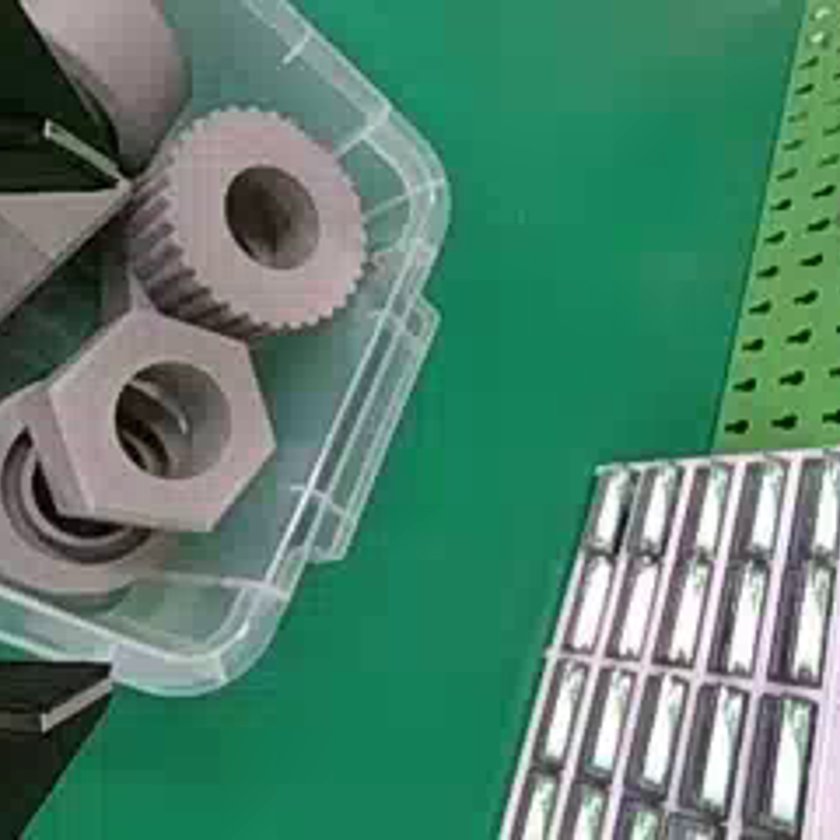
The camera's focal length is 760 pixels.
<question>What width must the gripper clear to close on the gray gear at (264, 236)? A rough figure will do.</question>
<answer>0.11m</answer>
